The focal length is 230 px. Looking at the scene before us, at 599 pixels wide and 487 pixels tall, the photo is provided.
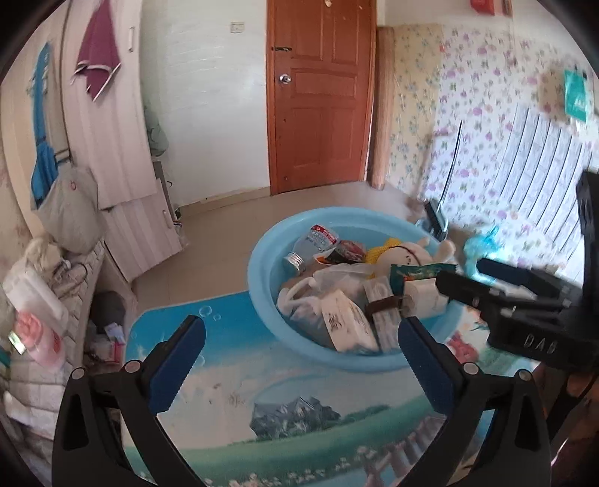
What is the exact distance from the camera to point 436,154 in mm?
1291

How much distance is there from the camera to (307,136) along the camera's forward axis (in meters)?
1.559

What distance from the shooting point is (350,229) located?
0.349m

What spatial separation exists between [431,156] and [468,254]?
2.447 ft

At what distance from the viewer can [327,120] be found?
153.5cm

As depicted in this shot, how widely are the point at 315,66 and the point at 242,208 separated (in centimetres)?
117.3

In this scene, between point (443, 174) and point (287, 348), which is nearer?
point (287, 348)

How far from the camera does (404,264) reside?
0.804 ft

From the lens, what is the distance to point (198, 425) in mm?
181

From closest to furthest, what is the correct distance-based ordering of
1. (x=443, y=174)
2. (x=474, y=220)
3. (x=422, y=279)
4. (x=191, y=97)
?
(x=422, y=279), (x=191, y=97), (x=474, y=220), (x=443, y=174)

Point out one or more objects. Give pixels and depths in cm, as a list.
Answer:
- table mat (239, 378): 23.3 cm

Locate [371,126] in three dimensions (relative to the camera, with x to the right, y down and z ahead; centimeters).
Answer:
(60.1, -105.6, 167.9)

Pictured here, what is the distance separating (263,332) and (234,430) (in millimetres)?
135

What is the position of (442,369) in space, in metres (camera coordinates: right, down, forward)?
(0.050, 0.041, 0.061)

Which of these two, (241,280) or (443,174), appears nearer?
(241,280)

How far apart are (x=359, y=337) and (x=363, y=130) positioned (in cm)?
194.3

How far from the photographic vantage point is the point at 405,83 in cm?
125.3

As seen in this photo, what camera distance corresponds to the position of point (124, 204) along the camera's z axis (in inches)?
27.99
